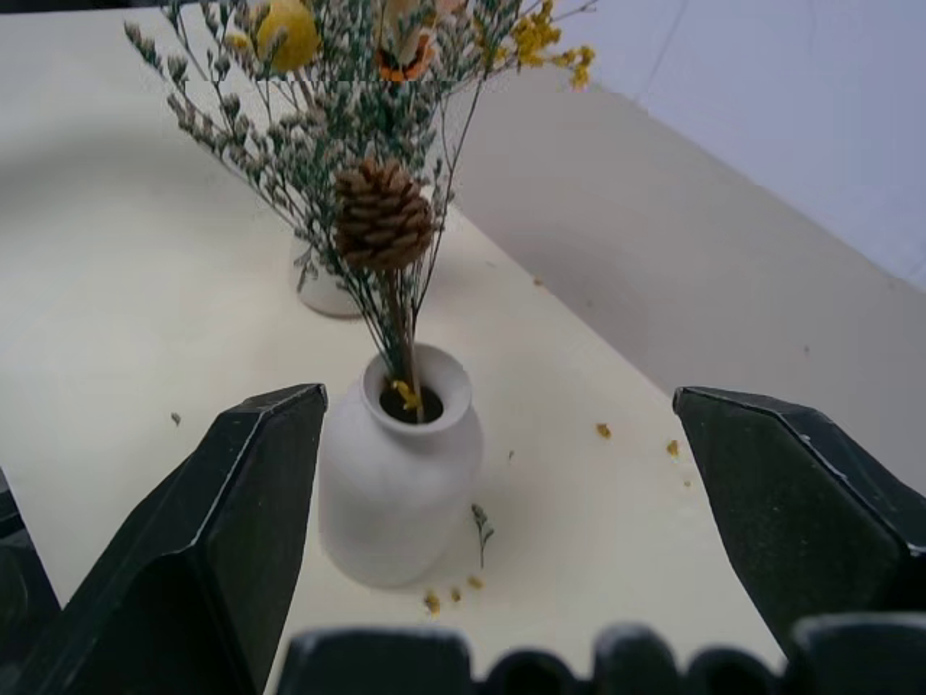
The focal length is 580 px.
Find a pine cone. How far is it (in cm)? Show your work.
Location: (384, 210)
Edges: (384, 165), (384, 270)
Size in the image = 270 - 165 = 105 px
True size ≈ 3.3 cm
Distance from the camera = focal length × true size / size in the image = 580 × 3.3 / 105 = 18.2 cm
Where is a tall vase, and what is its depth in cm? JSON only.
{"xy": [397, 481], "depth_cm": 23.1}
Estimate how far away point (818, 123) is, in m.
0.608
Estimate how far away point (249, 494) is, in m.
0.068
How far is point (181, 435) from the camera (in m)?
0.337
